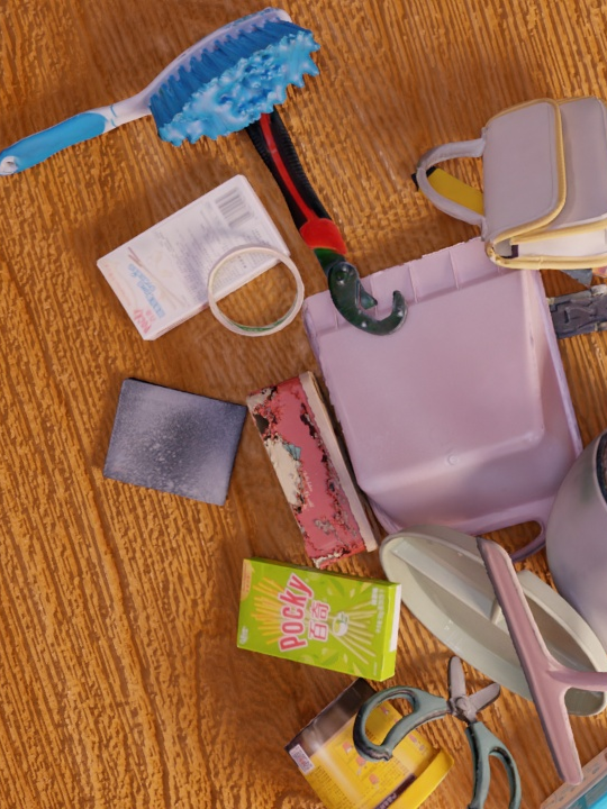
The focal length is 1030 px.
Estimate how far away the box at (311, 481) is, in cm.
92.1
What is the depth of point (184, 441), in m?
0.953
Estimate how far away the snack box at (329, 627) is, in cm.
93.3
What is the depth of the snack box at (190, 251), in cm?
94.8
